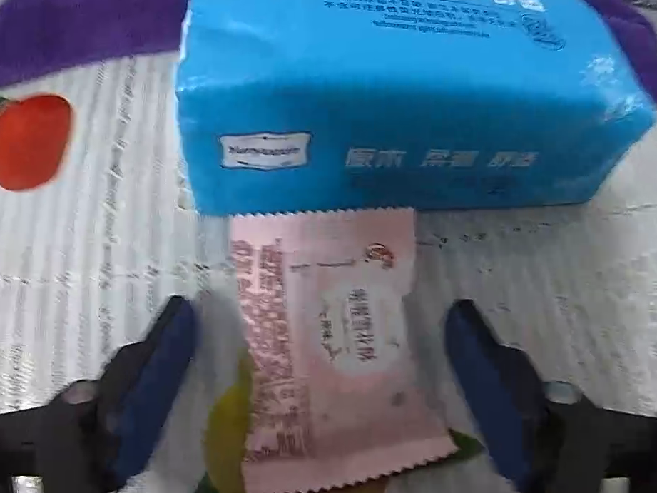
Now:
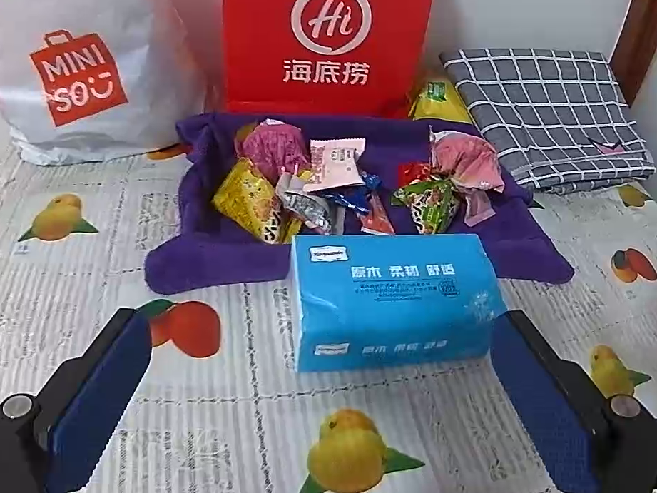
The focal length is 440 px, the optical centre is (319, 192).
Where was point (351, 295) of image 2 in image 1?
[317, 12]
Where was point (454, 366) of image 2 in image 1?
[541, 219]
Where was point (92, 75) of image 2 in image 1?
out of view
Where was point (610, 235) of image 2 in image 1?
out of view
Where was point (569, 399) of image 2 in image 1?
on the gripper
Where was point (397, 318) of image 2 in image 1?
[434, 70]
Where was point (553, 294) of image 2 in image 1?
out of view
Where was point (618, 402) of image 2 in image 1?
on the gripper
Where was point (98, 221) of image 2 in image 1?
out of view
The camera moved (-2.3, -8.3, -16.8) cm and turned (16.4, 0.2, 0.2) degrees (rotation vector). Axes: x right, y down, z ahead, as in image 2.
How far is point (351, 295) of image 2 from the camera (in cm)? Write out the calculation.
Same point in image 1: (317, 12)
Lens distortion: too large to triangulate
Estimated depth ≈ 28.6 cm
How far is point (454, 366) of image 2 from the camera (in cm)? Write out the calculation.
Same point in image 1: (541, 219)
Lens distortion: too large to triangulate
Estimated depth ≈ 31.1 cm
